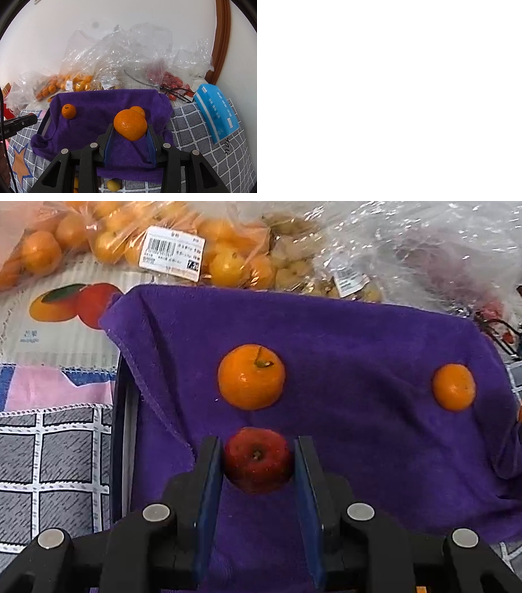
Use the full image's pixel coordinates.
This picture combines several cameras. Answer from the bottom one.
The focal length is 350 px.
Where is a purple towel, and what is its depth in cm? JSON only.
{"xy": [375, 417], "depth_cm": 25.2}
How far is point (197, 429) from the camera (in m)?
0.217
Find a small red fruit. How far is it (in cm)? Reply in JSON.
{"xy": [257, 462], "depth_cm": 10.7}
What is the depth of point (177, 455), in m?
0.200
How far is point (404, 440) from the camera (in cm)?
24.6
